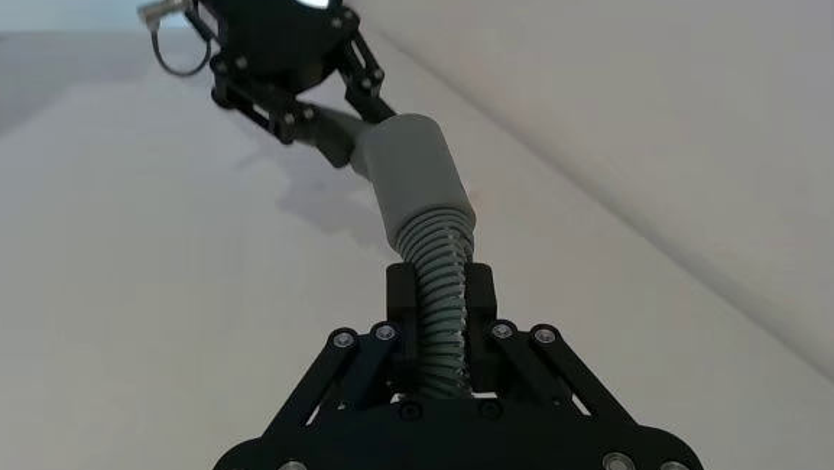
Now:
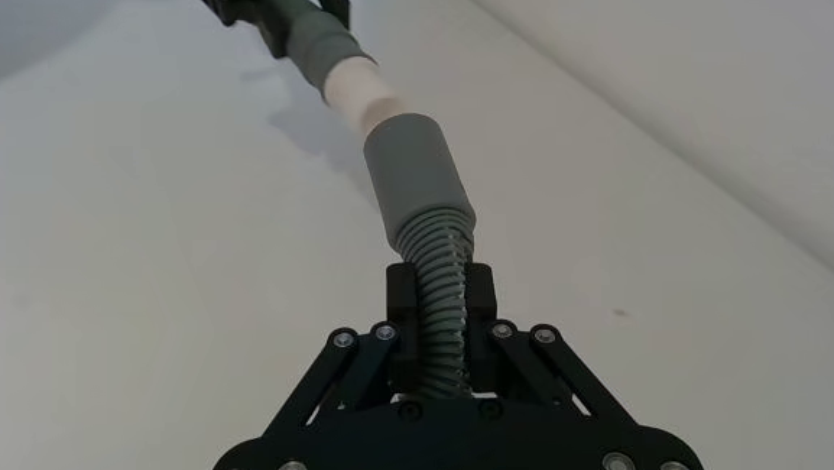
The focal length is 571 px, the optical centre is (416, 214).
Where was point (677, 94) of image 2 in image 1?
[630, 170]
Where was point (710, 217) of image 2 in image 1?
[665, 294]
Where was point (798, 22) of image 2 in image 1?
[738, 109]
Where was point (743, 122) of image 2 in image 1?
[693, 199]
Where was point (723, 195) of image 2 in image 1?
[677, 271]
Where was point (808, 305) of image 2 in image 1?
[761, 384]
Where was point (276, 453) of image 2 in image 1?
on the gripper
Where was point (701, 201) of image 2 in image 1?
[657, 278]
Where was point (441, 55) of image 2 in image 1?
hidden
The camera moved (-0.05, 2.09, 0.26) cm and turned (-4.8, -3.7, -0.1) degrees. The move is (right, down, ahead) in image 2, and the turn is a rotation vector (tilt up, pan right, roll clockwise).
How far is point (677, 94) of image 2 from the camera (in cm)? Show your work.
In image 1: (630, 170)
Lens distortion: small
Without the rotation = (630, 170) rotated by (4.8, 3.7, 0.1) degrees = (676, 120)
Shift in y = 120 - 94 = 26 px
Pixels from centre = 120 - 214 = -94 px
Depth = (focal length * move down - pixels from centre * move ahead) / shift = (571 * 2.09 - (-94) * 0.26) / 26 = (1193.39 - (-24.44)) / 26 = 1217.83 / 26 = 46.8 cm
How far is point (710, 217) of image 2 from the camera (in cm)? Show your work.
In image 1: (665, 294)
Lens distortion: small
Without the rotation = (665, 294) rotated by (4.8, 3.7, 0.1) degrees = (708, 248)
Shift in y = 248 - 217 = 31 px
Pixels from centre = 248 - 214 = 34 px
Depth = (focal length * move down - pixels from centre * move ahead) / shift = (571 * 2.09 - 34 * 0.26) / 31 = (1193.39 - 8.84) / 31 = 1184.55 / 31 = 38.2 cm
